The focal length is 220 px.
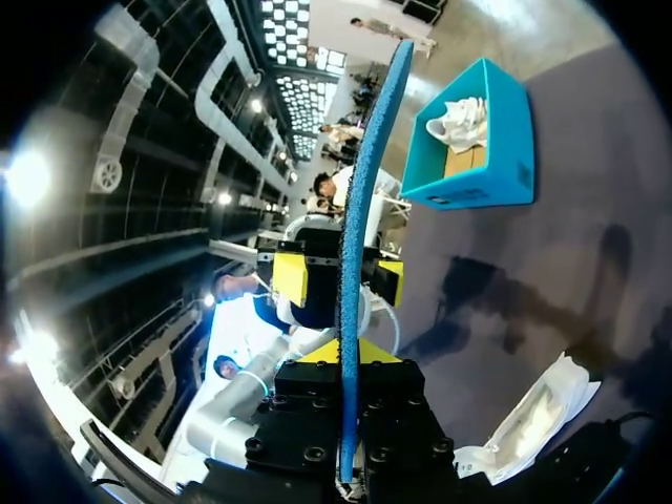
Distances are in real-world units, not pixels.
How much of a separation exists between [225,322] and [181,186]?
475.5cm

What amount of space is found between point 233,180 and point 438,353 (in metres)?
7.390

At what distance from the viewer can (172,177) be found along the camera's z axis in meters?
3.784

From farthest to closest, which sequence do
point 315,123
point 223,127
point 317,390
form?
1. point 315,123
2. point 223,127
3. point 317,390

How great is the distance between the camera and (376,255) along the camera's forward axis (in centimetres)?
21.7

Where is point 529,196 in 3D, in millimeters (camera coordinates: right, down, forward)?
(329, -113, 297)

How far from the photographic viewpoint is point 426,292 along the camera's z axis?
628mm

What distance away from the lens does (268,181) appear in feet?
23.709

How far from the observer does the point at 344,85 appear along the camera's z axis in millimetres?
5551

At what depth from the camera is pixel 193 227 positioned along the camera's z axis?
198.66 inches

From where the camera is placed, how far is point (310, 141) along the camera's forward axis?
7.250m

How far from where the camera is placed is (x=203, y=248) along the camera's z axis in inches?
218.88

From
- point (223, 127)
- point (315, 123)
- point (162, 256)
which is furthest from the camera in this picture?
point (315, 123)

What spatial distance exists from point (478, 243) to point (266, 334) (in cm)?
176.7

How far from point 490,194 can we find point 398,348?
56.3cm

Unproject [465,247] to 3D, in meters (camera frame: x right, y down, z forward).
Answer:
(0.283, -0.027, 0.495)

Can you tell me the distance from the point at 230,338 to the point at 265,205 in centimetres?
658.1

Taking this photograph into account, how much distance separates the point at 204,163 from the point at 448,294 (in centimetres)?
652.2

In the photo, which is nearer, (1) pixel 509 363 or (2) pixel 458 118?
(1) pixel 509 363

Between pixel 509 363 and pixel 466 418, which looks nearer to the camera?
pixel 509 363

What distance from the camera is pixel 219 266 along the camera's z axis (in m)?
6.402

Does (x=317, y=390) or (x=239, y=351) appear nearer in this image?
(x=317, y=390)

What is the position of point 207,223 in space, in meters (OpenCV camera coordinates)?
(-4.293, -1.049, 5.555)
